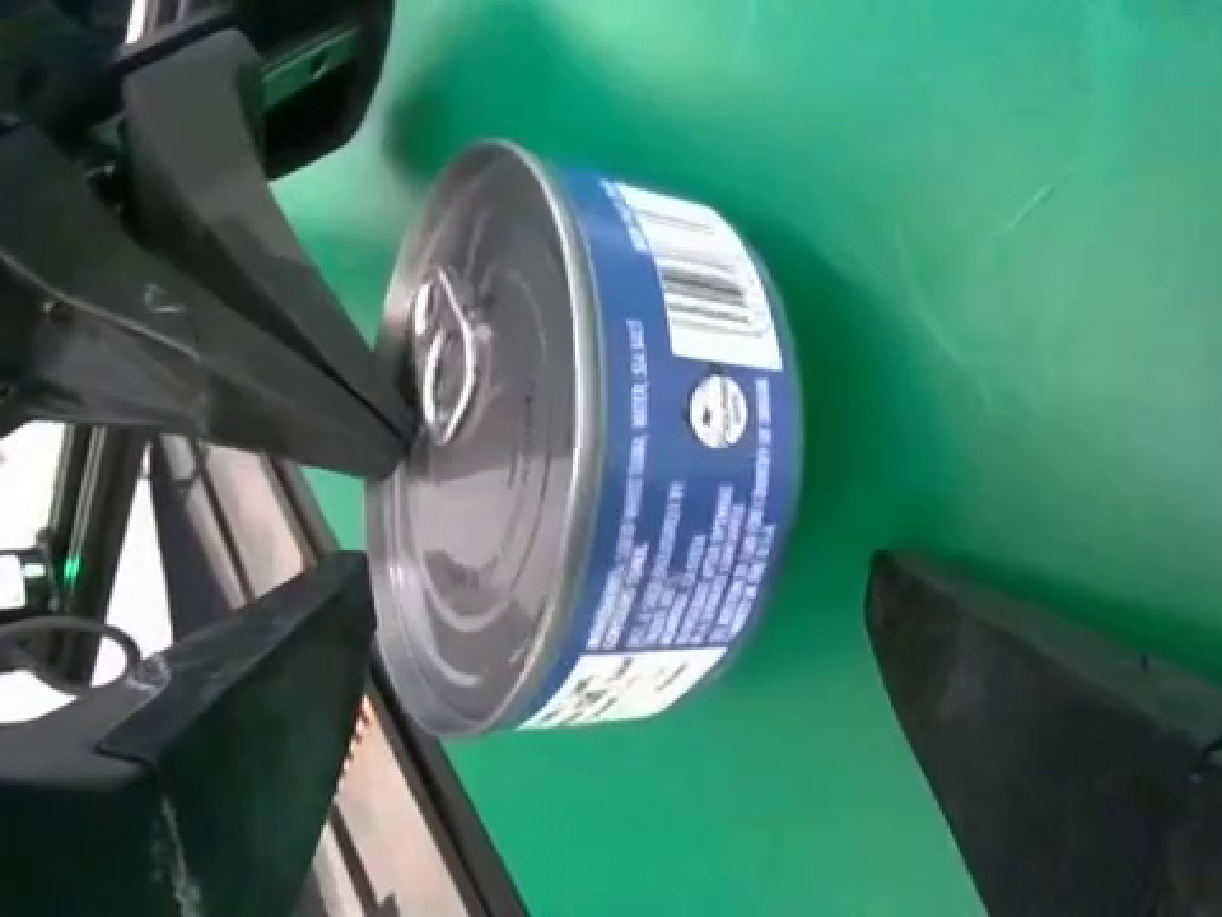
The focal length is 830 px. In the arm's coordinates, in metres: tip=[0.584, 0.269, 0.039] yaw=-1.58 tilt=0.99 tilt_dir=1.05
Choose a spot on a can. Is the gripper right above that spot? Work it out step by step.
Can: pixel (591, 434)
Where the gripper would land: (639, 591)
Error right in the image ≈ 0.005 m (as if seen from straight overhead; perspective puts the point's pixel left of the landing spot)
Error up in the image ≈ 0.020 m
Image right, in the arm's axes = (cos(yaw), sin(yaw)) = (cos(-1.58), sin(-1.58)) = (-0.009, -1.000)
Image up, in the arm's axes = (-sin(yaw), cos(yaw)) = (1.000, -0.009)
Move = error right · image right + error up · image up = 0.005 · (-0.009, -1.000) + 0.020 · (1.000, -0.009) = (0.020, -0.005) m
Target = tip + move = (0.584, 0.269) + (0.020, -0.005) = (0.604, 0.264) m
Length of the move = √(0.020² + (-0.005)²) = 0.021 m
Lined up (within 0.02 m)? 0.021 ≥ 0.02, so no
